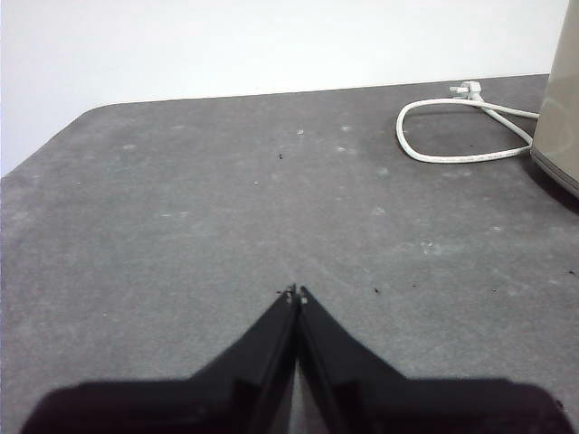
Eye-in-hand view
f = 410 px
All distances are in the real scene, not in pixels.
Question: Straight-line distance, point 123,220 to point 380,161? Roughly is fine.
Answer: around 29 cm

Question: Can you tell how far point 138,353 is from the camera? Roughly is fine.
Answer: around 27 cm

Question: Point 257,381 and point 178,327: which of them is farther from the lens?
Answer: point 178,327

Question: between point 123,220 and point 380,161 which is further from camera
Answer: point 380,161

Question: Could you estimate how far point 194,278 is from the camera? Roughly is fine.
Answer: around 33 cm

Question: How far is point 295,35 from me, looking through this camera? Roughly is fine.
Answer: around 70 cm

Question: Point 194,278 and point 178,327: distance? Roughly is fine.
Answer: around 5 cm

